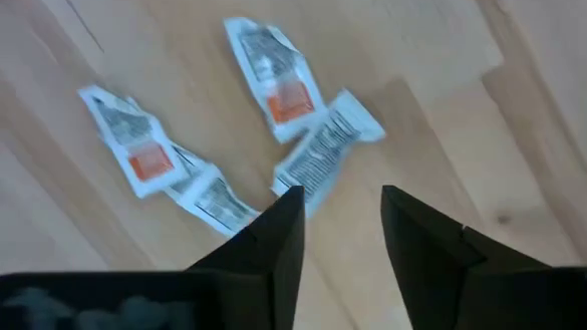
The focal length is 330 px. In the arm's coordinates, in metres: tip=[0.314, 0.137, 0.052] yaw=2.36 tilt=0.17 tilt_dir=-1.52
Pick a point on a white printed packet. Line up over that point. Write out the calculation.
White printed packet: pixel (132, 133)
Where the gripper would land: (355, 155)
Error right in the image ≈ -0.115 m
Error up in the image ≈ 0.010 m
Image right, in the arm's axes = (cos(yaw), sin(yaw)) = (cos(2.36), sin(2.36)) = (-0.710, 0.704)
Image up, in the arm's axes = (-sin(yaw), cos(yaw)) = (-0.704, -0.710)
Move = error right · image right + error up · image up = -0.115 · (-0.710, 0.704) + 0.010 · (-0.704, -0.710) = (0.075, -0.088) m
New position = tip + move = (0.314, 0.137) + (0.075, -0.088) = (0.389, 0.049) m
Distance to move = √(0.075² + (-0.088)²) = 0.116 m
Lined up to begin with (within 0.02 m)? 0.116 ≥ 0.02, so no
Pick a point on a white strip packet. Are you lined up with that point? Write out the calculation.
White strip packet: pixel (204, 195)
Where the gripper would land: (355, 155)
Error right in the image ≈ -0.080 m
Error up in the image ≈ -0.023 m
Image right, in the arm's axes = (cos(yaw), sin(yaw)) = (cos(2.36), sin(2.36)) = (-0.710, 0.704)
Image up, in the arm's axes = (-sin(yaw), cos(yaw)) = (-0.704, -0.710)
Move = error right · image right + error up · image up = -0.080 · (-0.710, 0.704) + (-0.023) · (-0.704, -0.710) = (0.073, -0.040) m
New position = tip + move = (0.314, 0.137) + (0.073, -0.040) = (0.387, 0.097) m
Distance to move = √(0.073² + (-0.040)²) = 0.083 m
Lined up (within 0.02 m)? 0.083 ≥ 0.02, so no
